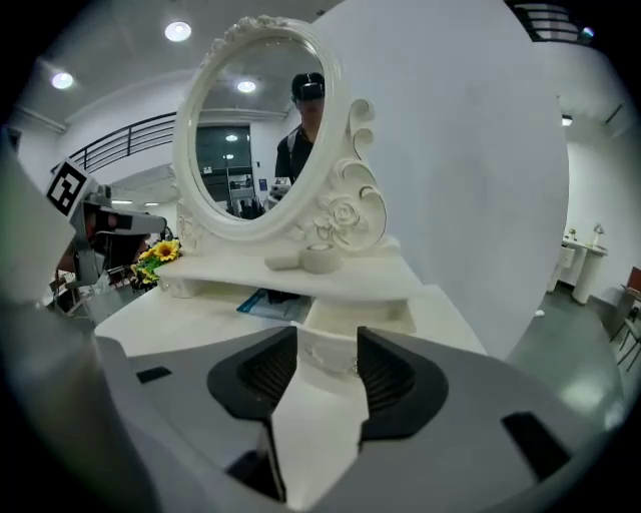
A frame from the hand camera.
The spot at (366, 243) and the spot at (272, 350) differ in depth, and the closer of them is the spot at (272, 350).
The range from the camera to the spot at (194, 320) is 27.6 cm.
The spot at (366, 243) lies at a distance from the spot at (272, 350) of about 27.0 cm.
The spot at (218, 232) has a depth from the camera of 36.6 cm.
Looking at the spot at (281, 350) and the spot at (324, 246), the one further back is the spot at (324, 246).
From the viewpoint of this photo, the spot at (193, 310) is 30.8 cm away.
